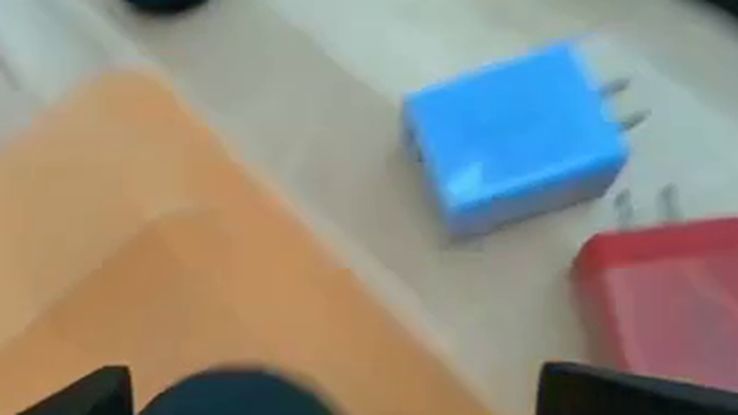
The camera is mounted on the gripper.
The blue plug block at (517, 134) measures 0.058 m across.
A string stretched from the blue plug block at (517, 134) to the red plug block at (683, 307) would measure 0.068 m.
In this image, the depth of the red plug block at (683, 307) is roughly 0.193 m.
From the viewpoint of this photo, the blue plug block at (517, 134) is 0.218 m away.
